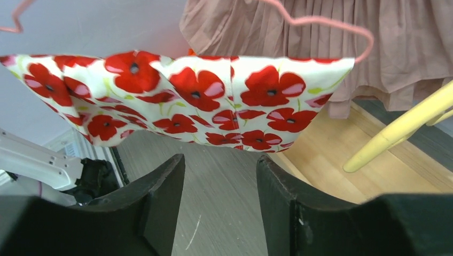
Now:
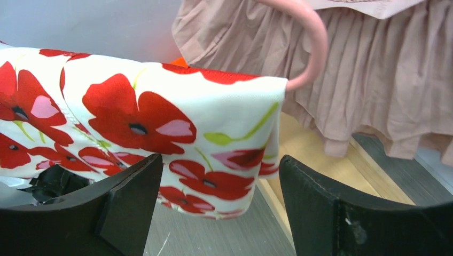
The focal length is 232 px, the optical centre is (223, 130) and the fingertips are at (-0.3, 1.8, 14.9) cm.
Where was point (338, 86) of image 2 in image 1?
[332, 50]
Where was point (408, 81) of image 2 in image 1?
[391, 33]
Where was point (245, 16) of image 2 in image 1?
[243, 1]
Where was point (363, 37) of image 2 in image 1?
[346, 2]
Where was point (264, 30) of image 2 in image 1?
[260, 11]
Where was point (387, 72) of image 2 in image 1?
[372, 29]
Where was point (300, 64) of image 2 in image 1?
[296, 37]
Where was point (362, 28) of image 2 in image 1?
out of view
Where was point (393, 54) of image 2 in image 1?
[375, 13]
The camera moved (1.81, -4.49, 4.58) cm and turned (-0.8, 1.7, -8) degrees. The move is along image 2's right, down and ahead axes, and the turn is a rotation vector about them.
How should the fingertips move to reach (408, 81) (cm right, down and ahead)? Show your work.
Same point in image 1: (391, 33)
Lens distortion: small
Without the rotation = (391, 33) rotated by (0.8, -1.7, 8) degrees = (393, 55)
Parallax in y = 55 - 81 = -26 px
Pixels from centre = 55 - 130 = -75 px
Depth = (focal length * move down - pixels from centre * move ahead) / parallax = (232 * (-4.49) - (-75) * 4.58) / (-26) = (-1041.68 - (-343.5)) / (-26) = -698.18 / (-26) = 26.9 cm
Right of the camera: about 21.8 cm
Down from the camera: about -5.8 cm
Offset = (right, down, depth) - fingertips = (21.8, -5.8, 26.9) - (-0.3, 1.8, 14.9) = (22.1, -7.6, 12.0) cm
Between the fingers? no
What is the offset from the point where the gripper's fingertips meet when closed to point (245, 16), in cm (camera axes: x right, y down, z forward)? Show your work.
Same point in image 1: (243, 1)
Lens distortion: small, but the shift is too small to rely on once the turn is undone
Depth by eye: about 29.9 cm
Right of the camera: about 2.9 cm
Down from the camera: about -14.9 cm
Offset = (right, down, depth) - fingertips = (2.9, -14.9, 29.9) - (-0.3, 1.8, 14.9) = (3.2, -16.7, 15.0) cm
Between the fingers? no
